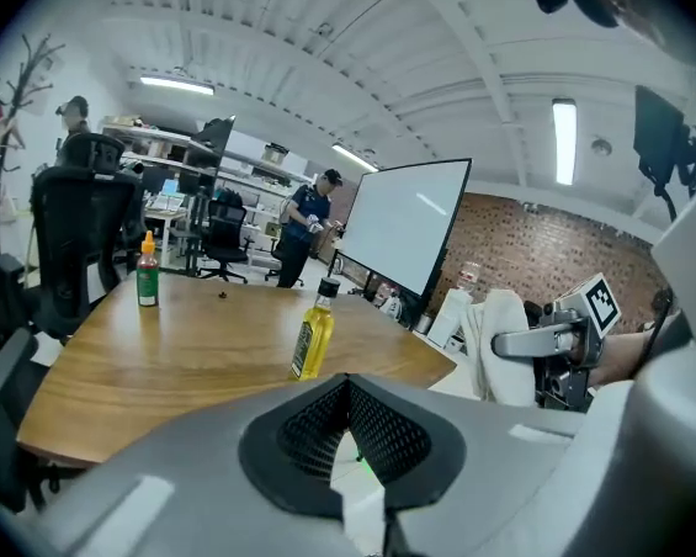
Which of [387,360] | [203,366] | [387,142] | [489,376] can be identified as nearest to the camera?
[489,376]

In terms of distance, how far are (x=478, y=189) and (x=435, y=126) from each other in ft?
4.49

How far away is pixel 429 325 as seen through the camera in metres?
2.85

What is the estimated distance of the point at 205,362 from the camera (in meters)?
0.28

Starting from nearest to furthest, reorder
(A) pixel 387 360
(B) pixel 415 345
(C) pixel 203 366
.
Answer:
(C) pixel 203 366, (A) pixel 387 360, (B) pixel 415 345

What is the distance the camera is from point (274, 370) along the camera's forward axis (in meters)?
0.34

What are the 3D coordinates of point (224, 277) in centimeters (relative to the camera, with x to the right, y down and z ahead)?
(-153.3, -1.7, 207.3)

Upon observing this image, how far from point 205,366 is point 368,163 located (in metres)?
4.00

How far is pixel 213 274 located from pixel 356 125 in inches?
129.34

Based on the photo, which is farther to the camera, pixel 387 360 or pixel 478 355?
pixel 387 360

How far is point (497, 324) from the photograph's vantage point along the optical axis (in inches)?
7.39

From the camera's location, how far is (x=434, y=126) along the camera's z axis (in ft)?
7.10

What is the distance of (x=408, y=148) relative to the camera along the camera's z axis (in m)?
3.00

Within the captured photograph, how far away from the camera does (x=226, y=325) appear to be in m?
0.40

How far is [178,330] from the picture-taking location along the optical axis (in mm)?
313

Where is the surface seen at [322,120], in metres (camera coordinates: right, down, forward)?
(-0.470, -2.921, 2.834)

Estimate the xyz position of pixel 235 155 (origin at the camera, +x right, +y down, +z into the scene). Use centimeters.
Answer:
(-189.8, -210.9, 257.8)

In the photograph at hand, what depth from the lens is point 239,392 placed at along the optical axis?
25.9 centimetres

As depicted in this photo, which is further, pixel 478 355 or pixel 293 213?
pixel 293 213

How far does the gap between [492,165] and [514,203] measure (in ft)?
2.40

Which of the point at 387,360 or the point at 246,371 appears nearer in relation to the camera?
the point at 246,371

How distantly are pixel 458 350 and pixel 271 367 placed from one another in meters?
2.97

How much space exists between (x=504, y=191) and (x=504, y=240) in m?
0.88
